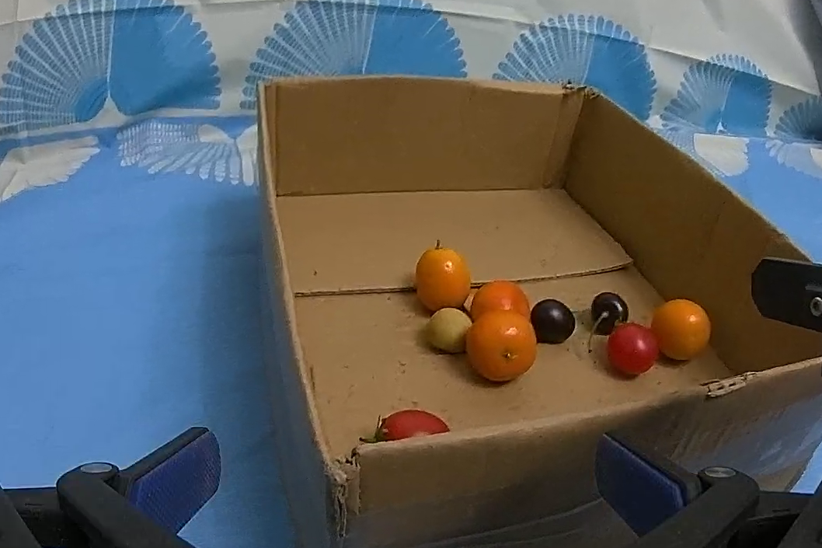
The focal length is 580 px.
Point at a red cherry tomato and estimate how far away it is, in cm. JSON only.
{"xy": [631, 349], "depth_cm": 33.0}
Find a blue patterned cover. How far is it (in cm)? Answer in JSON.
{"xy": [63, 319], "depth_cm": 37.0}
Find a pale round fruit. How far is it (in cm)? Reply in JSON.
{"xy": [448, 329], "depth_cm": 34.4}
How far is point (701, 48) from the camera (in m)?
0.768
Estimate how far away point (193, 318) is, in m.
0.393
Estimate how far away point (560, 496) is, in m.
0.182
